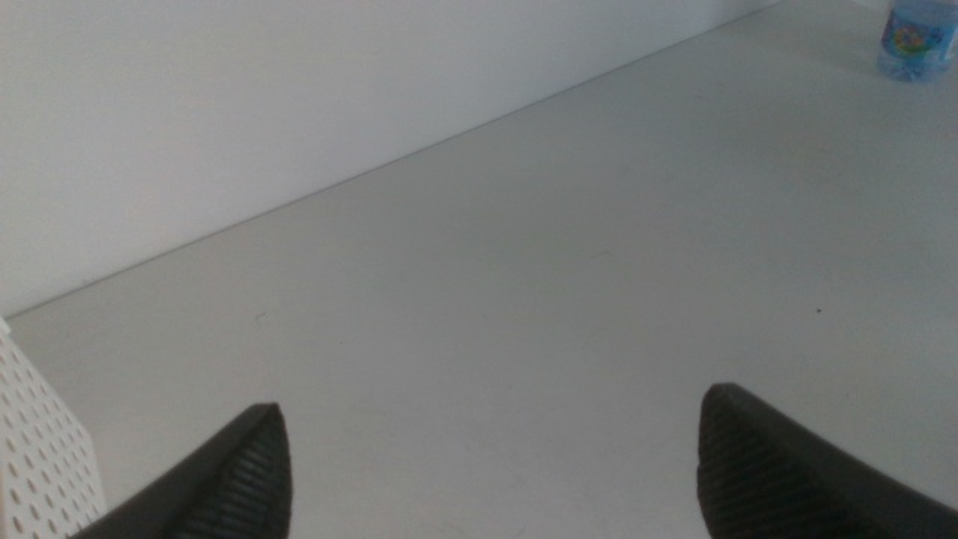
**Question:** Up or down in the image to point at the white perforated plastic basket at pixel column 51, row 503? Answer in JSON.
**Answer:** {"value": "down"}

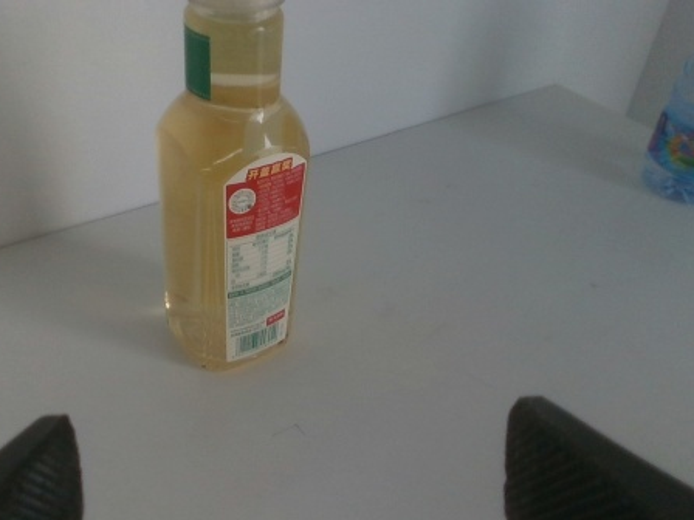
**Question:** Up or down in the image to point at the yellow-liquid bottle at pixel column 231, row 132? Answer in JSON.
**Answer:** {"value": "up"}

